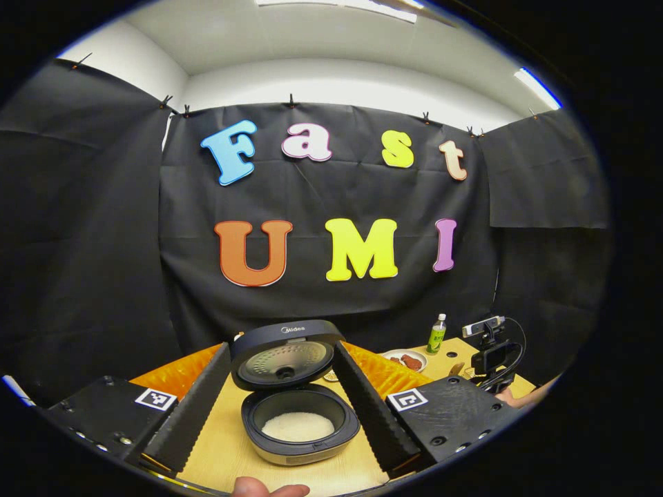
How far back from the lens is the point at 439,179? Reply in plain English.
Roughly 0.986 meters.
How far is the point at 250,236 from me, looking through this camera? Reply in plain English.
0.821 meters or so.
In this picture, how far from the camera is the point at 238,92? Reply in plain English.
0.781 meters, roughly.
What's the depth to the point at 398,123? Reply in plain English.
I'd estimate 0.943 meters.
How far off is the point at 391,117 from whoever took this picture? Reply in plain English.
Approximately 0.933 meters.
how far apart the point at 439,179 and the point at 238,92
Reply in plain English.
roughly 1.134 meters
Say the depth of the point at 146,159. Reply in plain English.
The point at 146,159 sits about 0.566 meters away.
